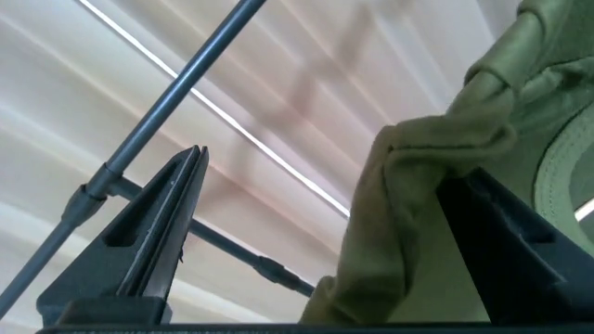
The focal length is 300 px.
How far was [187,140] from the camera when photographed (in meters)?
0.638

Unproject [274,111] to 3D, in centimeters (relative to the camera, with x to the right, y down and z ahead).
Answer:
(-4.7, -12.3, 68.9)

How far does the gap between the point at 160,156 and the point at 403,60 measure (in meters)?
0.620

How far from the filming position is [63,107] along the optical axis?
550 mm

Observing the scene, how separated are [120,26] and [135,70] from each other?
0.247 feet

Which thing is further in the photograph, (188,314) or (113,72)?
(188,314)

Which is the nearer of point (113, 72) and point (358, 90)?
point (113, 72)

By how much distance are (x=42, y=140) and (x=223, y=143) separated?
1.090ft

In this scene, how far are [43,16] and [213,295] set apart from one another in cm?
70.2

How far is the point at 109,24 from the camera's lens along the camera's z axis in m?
0.518

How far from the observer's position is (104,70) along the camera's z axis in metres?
0.547

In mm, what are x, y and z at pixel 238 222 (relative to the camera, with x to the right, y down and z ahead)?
(-141, 142, 754)

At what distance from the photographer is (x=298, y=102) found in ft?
2.300

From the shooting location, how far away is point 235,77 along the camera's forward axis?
62.9 centimetres

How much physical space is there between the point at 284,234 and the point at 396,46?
563 millimetres

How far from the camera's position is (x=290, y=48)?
633mm

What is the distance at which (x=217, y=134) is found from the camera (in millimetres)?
637

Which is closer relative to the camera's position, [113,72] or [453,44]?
[113,72]

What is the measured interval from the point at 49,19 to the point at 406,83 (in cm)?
75.4

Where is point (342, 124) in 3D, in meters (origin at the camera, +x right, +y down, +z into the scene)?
(0.119, -0.102, 0.750)

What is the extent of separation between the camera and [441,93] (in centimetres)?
83.0
